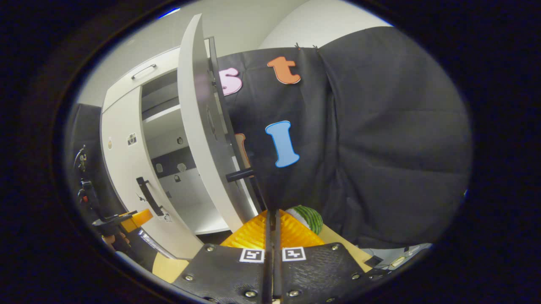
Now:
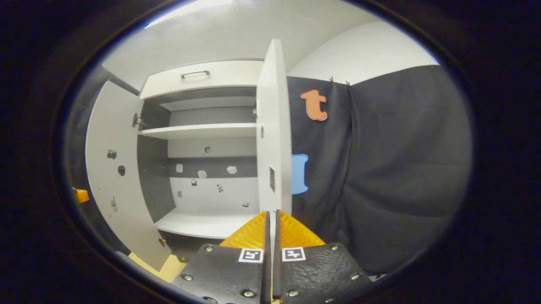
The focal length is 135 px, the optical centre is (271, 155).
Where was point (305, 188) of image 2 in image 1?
[296, 157]
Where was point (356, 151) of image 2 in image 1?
[341, 108]
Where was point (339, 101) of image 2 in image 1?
[309, 63]
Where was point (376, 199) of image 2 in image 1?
[377, 156]
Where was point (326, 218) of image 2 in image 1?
[329, 186]
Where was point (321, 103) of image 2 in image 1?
[290, 67]
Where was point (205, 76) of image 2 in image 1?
[152, 70]
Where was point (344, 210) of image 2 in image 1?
[346, 174]
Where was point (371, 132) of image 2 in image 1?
[352, 86]
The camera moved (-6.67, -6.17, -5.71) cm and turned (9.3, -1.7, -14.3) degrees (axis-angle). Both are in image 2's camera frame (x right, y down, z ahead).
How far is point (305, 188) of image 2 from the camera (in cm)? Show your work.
In image 1: (296, 157)
Lens distortion: too large to triangulate
Depth by eye ≈ 84.3 cm
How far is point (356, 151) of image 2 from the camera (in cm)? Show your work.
In image 1: (341, 108)
Lens distortion: too large to triangulate
Depth by eye ≈ 80.9 cm
